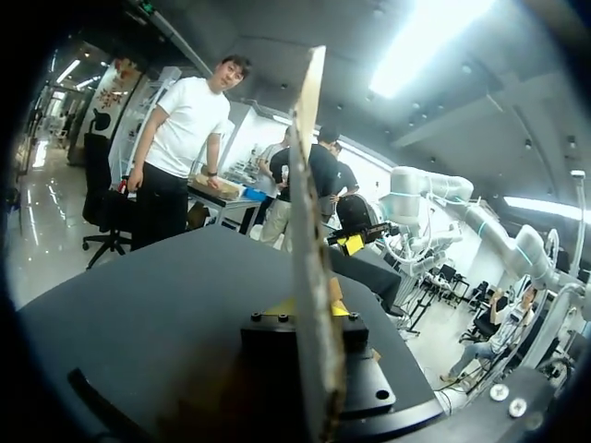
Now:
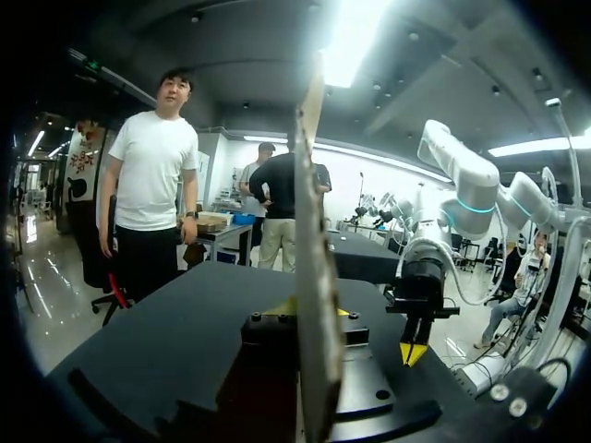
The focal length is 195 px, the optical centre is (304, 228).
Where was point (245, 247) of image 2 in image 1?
[247, 223]
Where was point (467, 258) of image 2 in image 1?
[454, 294]
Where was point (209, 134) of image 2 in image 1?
[240, 104]
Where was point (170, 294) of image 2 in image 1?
[178, 248]
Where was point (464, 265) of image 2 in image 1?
[450, 299]
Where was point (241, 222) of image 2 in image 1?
[251, 197]
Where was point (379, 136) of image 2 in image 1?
[404, 152]
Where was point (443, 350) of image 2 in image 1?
hidden
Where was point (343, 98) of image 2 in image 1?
[381, 106]
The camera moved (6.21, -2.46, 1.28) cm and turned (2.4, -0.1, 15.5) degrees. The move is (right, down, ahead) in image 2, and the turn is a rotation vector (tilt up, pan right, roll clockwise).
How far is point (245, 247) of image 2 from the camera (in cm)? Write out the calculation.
Same point in image 1: (247, 223)
Lens distortion: small
With the camera's turn undone = (247, 223) rotated by (-2.4, 0.1, -15.5) degrees = (249, 246)
Parallax in x = 249 - 245 = 4 px, too small to triangulate
Depth ≈ 226.0 cm
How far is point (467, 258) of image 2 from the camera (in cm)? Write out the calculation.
Same point in image 1: (454, 294)
Lens distortion: too large to triangulate
Depth ≈ 360.7 cm
